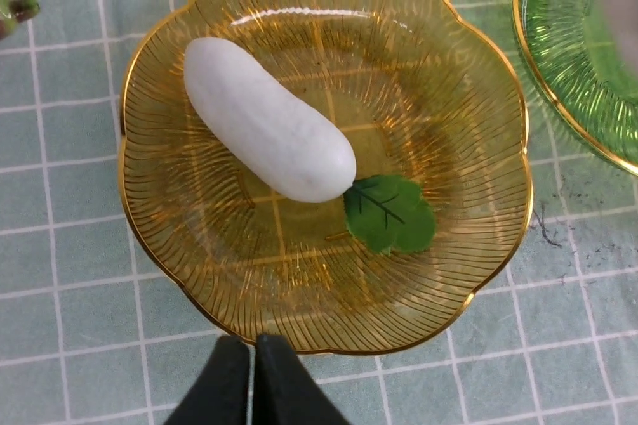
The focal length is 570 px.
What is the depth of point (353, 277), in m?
0.364
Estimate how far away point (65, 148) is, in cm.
36.9
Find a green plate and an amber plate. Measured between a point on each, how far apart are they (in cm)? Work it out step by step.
Green plate: at (595, 92), depth ≈ 39.8 cm
Amber plate: at (383, 61), depth ≈ 38.7 cm
Offset across the image ≈ 15.0 cm
Depth offset = 39.8 - 38.7 = 1.1 cm
Total distance = √(offset across the image² + depth offset²) = √(15.0² + 1.1²) = 15.0 cm
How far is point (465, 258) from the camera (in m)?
0.352
